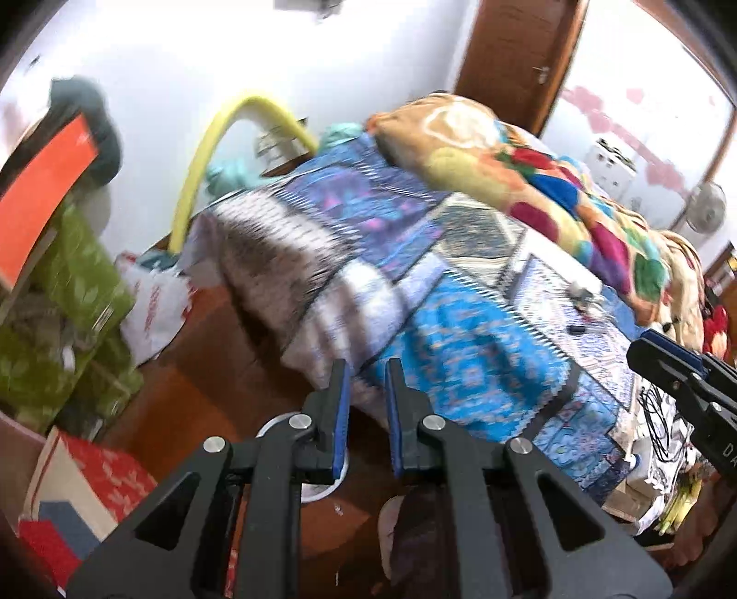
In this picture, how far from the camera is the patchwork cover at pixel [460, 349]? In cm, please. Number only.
37
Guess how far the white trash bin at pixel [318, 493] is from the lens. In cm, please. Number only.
44
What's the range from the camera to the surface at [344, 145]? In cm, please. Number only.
63
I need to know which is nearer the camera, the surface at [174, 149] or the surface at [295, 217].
surface at [295, 217]
